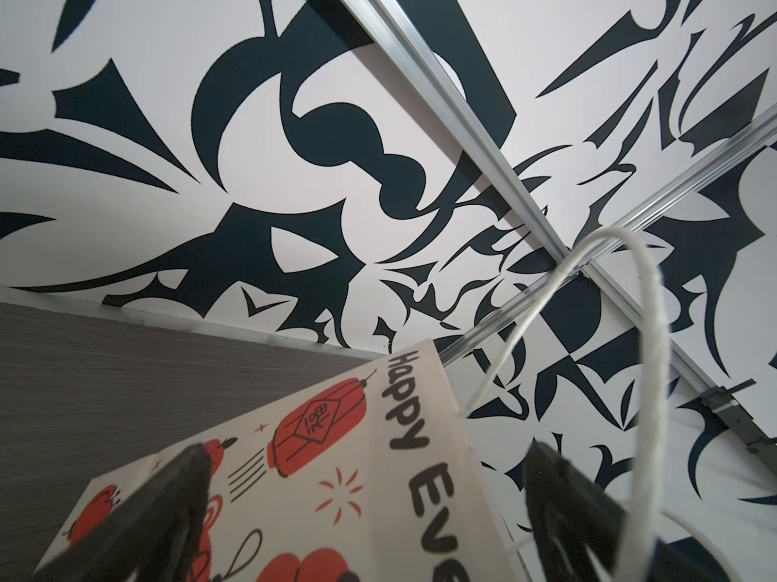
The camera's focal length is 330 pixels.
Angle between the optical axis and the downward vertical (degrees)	68
